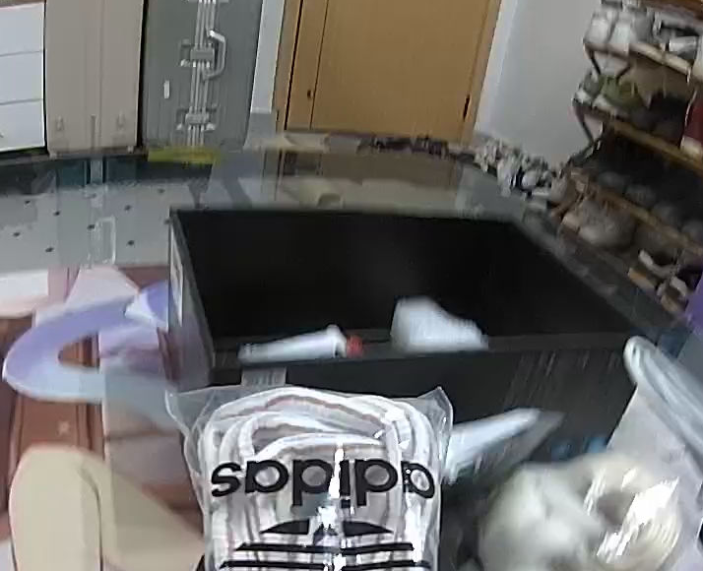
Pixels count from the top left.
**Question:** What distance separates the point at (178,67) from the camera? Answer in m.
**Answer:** 1.720

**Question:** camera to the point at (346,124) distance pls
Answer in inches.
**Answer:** 99.8

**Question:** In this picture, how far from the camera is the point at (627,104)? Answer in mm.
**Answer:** 1631

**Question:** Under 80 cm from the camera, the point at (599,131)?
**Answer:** No

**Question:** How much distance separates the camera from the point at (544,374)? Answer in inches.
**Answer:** 7.9

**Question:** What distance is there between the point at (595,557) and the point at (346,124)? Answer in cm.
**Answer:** 250.7

